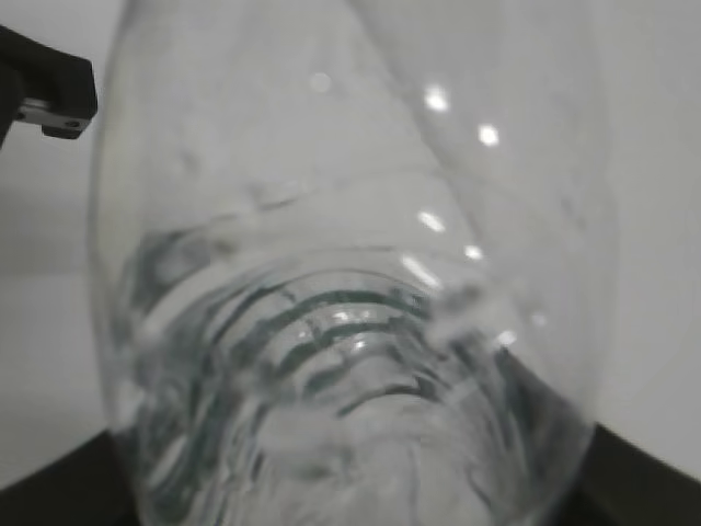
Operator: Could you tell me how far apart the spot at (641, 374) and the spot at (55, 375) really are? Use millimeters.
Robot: Approx. 394 mm.
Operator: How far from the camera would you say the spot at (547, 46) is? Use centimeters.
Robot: Approx. 38.9 cm.
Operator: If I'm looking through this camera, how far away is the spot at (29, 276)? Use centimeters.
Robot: Approx. 22.9 cm.
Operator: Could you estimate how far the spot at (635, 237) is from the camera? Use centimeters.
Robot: Approx. 40.8 cm.
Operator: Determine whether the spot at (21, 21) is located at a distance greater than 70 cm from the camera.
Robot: No.
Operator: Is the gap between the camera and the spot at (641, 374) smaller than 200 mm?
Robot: No.
